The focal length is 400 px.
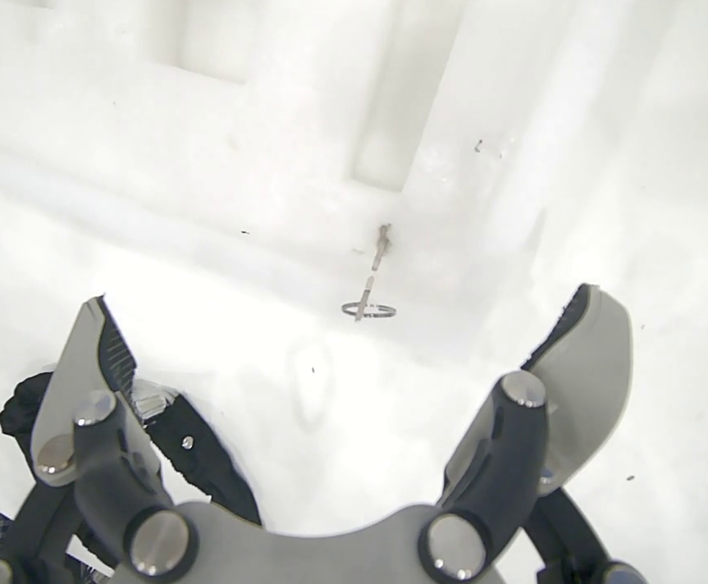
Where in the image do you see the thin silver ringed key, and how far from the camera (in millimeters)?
(367,289), 165 millimeters

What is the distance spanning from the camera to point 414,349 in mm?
214

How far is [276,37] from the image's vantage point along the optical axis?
0.14 m

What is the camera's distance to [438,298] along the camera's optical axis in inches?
6.26

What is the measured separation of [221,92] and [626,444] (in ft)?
0.85

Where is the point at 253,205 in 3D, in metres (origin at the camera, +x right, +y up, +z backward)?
(-0.044, 0.037, -0.166)

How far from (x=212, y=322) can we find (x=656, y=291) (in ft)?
0.76

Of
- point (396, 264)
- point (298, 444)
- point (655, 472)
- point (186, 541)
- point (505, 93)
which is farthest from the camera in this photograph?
point (298, 444)

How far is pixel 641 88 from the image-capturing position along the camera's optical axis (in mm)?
148

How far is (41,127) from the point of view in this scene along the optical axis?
0.17 metres

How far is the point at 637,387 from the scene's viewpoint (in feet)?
0.64

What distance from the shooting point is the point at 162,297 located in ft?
0.77

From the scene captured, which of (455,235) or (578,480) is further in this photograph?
(578,480)

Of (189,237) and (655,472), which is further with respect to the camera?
(655,472)

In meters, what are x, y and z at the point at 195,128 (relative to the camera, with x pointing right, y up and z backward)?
(-0.069, 0.070, -0.160)

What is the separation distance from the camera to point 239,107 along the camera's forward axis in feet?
0.51

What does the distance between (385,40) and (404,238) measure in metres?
0.07

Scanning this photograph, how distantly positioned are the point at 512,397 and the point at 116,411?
8.4 centimetres
